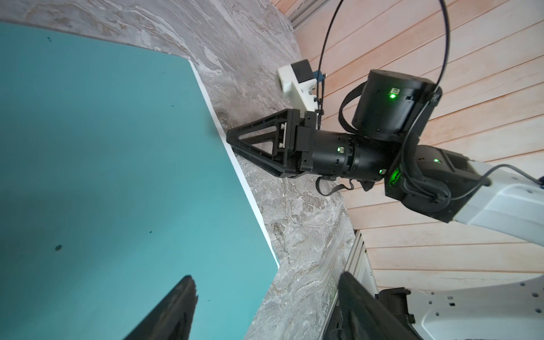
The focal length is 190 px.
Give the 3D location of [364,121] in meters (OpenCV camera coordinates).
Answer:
(0.109, -0.055, 0.213)

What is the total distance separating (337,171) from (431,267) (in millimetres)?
634

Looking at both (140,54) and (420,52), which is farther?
(420,52)

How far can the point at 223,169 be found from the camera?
258mm

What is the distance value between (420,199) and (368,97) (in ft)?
0.39

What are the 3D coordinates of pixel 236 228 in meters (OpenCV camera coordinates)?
(-0.040, 0.067, 0.253)

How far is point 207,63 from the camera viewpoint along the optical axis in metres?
0.28

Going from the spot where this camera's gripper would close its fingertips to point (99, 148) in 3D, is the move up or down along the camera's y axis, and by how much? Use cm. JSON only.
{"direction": "up", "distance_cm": 7.2}

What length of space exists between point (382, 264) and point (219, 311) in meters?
0.68

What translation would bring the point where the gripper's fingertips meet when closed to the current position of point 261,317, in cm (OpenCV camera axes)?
(-0.6, 12.9, 16.2)

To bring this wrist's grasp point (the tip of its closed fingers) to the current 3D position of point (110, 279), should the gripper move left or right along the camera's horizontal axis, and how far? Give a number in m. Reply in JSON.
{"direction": "left", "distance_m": 0.120}

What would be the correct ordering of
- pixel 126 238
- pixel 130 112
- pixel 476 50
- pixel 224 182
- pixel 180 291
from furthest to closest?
pixel 476 50, pixel 224 182, pixel 130 112, pixel 126 238, pixel 180 291

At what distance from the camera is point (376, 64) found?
57.3 cm

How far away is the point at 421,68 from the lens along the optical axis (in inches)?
20.53

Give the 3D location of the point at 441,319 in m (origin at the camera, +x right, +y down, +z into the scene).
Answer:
(0.278, 0.215, 0.301)

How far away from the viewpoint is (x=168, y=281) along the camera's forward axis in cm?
17.8

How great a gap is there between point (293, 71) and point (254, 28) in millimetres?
244

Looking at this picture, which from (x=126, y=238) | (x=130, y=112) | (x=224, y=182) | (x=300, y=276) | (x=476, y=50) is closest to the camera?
(x=126, y=238)

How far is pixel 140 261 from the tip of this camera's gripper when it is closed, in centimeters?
13.0

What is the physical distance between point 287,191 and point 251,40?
0.989ft

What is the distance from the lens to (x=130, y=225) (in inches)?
6.45

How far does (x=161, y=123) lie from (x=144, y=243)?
0.375 feet

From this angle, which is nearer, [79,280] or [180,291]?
[180,291]

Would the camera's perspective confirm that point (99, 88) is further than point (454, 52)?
No

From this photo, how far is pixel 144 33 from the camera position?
8.50 inches

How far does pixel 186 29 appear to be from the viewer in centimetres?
26.4

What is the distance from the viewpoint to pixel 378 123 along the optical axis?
8.00 inches
